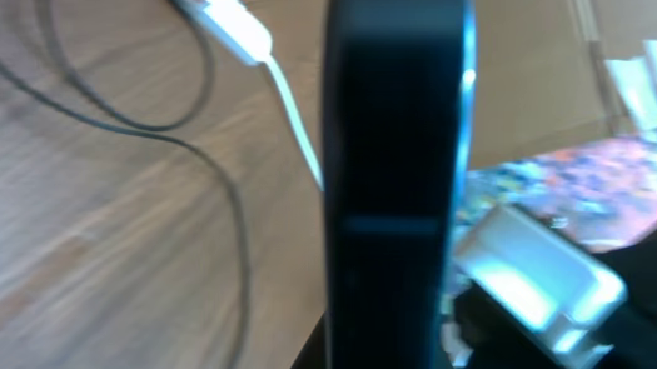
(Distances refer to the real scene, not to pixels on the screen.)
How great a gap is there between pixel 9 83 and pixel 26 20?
0.207ft

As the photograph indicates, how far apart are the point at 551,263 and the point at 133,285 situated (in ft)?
1.24

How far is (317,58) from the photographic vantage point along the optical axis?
29.18 inches

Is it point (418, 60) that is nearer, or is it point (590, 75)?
point (418, 60)

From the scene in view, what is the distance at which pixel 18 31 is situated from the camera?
0.36 metres

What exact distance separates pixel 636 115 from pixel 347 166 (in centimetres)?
100.8

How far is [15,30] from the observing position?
0.36 m

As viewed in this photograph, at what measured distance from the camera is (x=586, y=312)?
0.323 feet

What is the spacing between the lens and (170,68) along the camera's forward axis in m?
0.48

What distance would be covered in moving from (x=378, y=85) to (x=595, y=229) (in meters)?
1.17

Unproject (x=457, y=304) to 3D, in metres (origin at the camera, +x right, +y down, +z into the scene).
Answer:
(0.056, 0.052, 0.173)

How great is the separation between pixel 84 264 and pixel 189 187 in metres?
0.13

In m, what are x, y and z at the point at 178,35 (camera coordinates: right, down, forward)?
(-0.179, -0.179, 0.495)

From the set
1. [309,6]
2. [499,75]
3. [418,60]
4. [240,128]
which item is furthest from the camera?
[499,75]

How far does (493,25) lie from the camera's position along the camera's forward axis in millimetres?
814

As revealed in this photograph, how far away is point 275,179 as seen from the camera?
0.58m

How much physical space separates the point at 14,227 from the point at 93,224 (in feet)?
0.19

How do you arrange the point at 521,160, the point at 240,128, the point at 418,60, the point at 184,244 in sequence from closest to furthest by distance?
the point at 418,60 < the point at 184,244 < the point at 240,128 < the point at 521,160

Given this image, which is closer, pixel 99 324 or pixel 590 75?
pixel 99 324

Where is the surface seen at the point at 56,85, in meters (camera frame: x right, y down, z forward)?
(-0.240, -0.088, 0.374)

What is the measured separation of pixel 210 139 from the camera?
0.50 meters

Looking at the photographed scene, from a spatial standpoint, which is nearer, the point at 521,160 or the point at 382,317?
the point at 382,317

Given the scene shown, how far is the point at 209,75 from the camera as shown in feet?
1.71
